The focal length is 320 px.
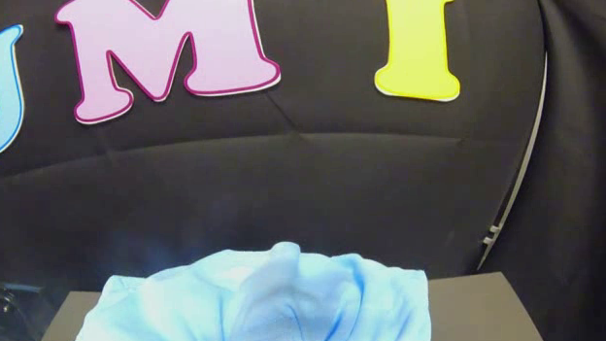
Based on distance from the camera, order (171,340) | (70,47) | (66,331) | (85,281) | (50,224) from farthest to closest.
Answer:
(85,281) → (50,224) → (70,47) → (66,331) → (171,340)

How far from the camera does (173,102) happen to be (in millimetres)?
478

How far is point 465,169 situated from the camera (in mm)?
575

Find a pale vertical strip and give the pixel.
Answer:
(535,124)

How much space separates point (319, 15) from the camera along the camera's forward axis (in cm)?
44.0

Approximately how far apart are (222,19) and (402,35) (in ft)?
0.896

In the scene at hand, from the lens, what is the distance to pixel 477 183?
23.37 inches

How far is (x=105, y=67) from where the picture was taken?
17.18 inches

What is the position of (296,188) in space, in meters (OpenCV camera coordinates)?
(-0.011, 0.036, 0.556)

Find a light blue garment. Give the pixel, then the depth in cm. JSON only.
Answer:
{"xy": [190, 336], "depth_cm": 13.2}

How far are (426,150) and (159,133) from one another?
18.05 inches

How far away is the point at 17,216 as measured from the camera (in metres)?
0.492

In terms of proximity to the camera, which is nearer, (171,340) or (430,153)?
(171,340)

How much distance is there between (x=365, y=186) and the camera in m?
0.565

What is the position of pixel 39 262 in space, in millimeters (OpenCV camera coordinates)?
(-636, 204, 544)

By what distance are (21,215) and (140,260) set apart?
315 mm

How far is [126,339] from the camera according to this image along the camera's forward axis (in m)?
0.123

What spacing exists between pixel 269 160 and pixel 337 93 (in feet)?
0.554

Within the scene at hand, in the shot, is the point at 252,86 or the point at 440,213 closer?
the point at 252,86

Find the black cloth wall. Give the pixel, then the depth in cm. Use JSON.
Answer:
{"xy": [326, 171], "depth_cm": 54.8}
